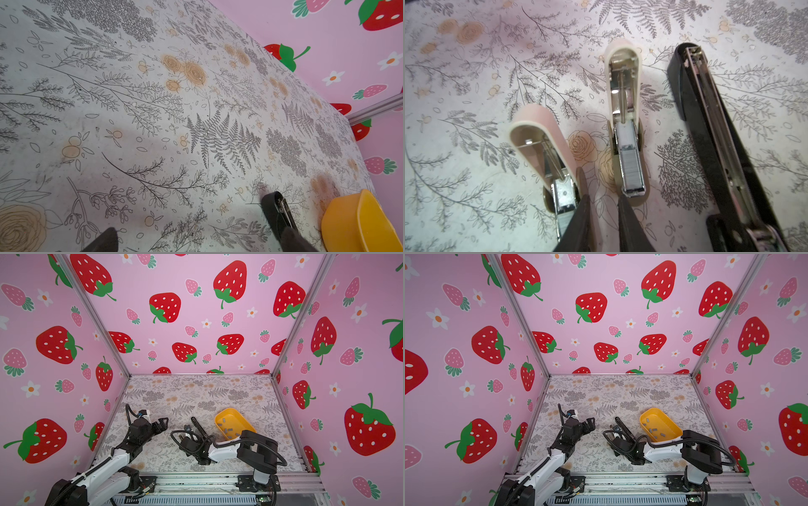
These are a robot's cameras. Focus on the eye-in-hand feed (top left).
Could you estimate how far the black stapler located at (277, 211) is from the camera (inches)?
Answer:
Roughly 9.0 in.
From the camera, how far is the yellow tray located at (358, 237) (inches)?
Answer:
Roughly 9.8 in.
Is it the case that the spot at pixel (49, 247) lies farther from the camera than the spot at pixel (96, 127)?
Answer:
No.
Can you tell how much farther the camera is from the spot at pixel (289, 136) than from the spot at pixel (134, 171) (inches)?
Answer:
Roughly 8.3 in.
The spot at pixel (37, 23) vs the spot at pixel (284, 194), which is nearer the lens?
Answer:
The spot at pixel (37, 23).
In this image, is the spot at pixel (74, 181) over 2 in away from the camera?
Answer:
Yes.
